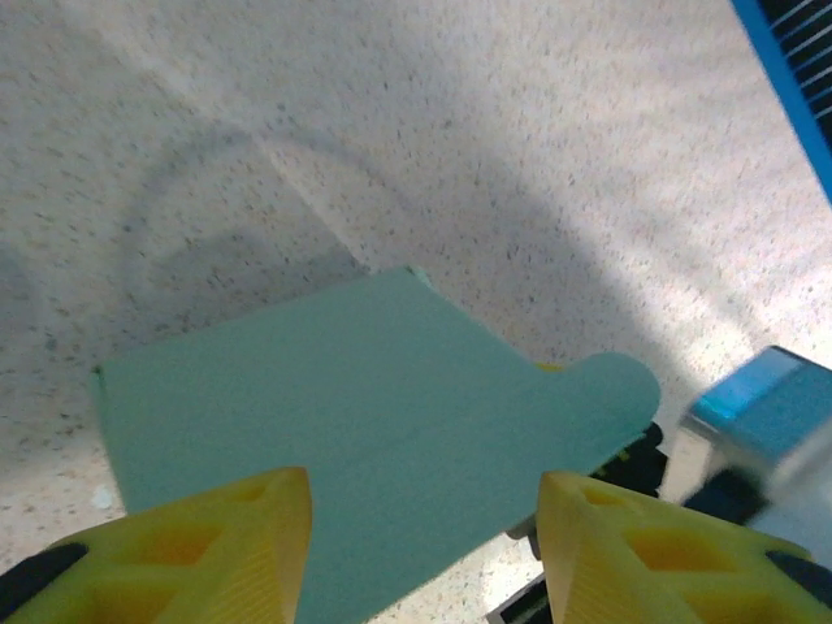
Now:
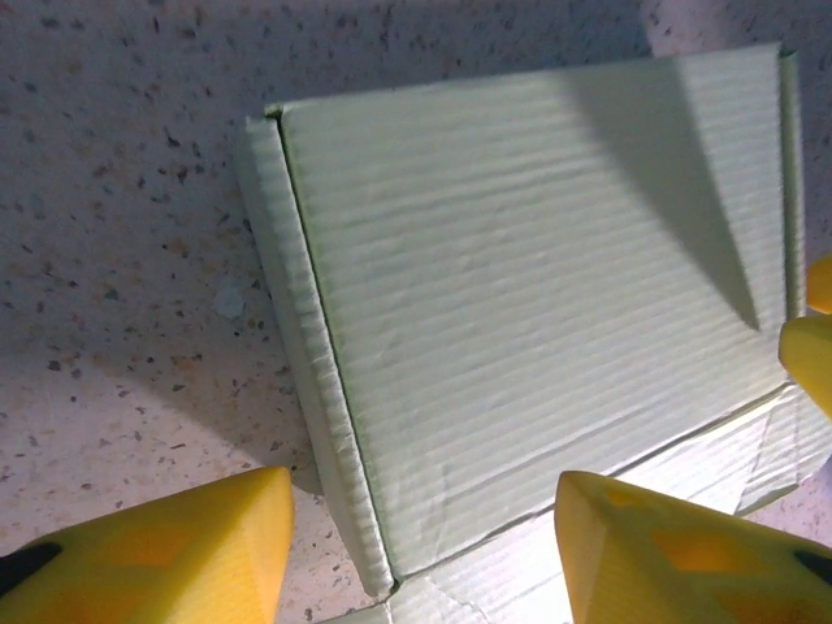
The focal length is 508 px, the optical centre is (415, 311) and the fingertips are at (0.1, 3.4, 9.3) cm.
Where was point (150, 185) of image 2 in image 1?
[51, 442]
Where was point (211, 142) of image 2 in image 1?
[85, 410]
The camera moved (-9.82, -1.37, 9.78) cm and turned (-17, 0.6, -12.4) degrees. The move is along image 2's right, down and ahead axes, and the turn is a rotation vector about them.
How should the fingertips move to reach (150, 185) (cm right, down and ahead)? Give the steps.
In image 1: (51, 442)
Lens distortion: small
With the camera's turn undone = (51, 442) rotated by (17, -0.6, 12.4) degrees = (43, 209)
Shift in x = 43 - 150 = -107 px
Pixels from centre = 43 - 415 = -372 px
Depth = (focal length × move right - pixels from centre × move ahead) / shift = (508 × (-9.82) - (-372) × 9.78) / (-107) = (-4988.56 - (-3638.16)) / (-107) = -1350.4 / (-107) = 12.6 cm
Right of the camera = (x - centre x) × depth / focal length = (150 - 415) × 12.6 / 508 = -6.6 cm
Down from the camera = (y - centre y) × depth / focal length = (185 - 311) × 12.6 / 508 = -3.1 cm
Offset = (right, down, depth) - fingertips = (-6.6, -3.1, 12.6) - (0.1, 3.4, 9.3) = (-6.7, -6.5, 3.3) cm
Between the fingers? no
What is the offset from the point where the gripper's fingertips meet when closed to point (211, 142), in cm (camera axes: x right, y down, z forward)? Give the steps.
In image 1: (85, 410)
Lens distortion: small
With the camera's turn undone = (85, 410) rotated by (17, -0.6, 12.4) degrees = (78, 184)
Shift in x = 78 - 211 = -133 px
Pixels from centre = 78 - 415 = -337 px
Depth = (focal length × move right - pixels from centre × move ahead) / shift = (508 × (-9.82) - (-337) × 9.78) / (-133) = (-4988.56 - (-3295.86)) / (-133) = -1692.7 / (-133) = 12.7 cm
Right of the camera = (x - centre x) × depth / focal length = (211 - 415) × 12.7 / 508 = -5.1 cm
Down from the camera = (y - centre y) × depth / focal length = (142 - 311) × 12.7 / 508 = -4.2 cm
Offset = (right, down, depth) - fingertips = (-5.1, -4.2, 12.7) - (0.1, 3.4, 9.3) = (-5.2, -7.6, 3.4) cm
Between the fingers? no
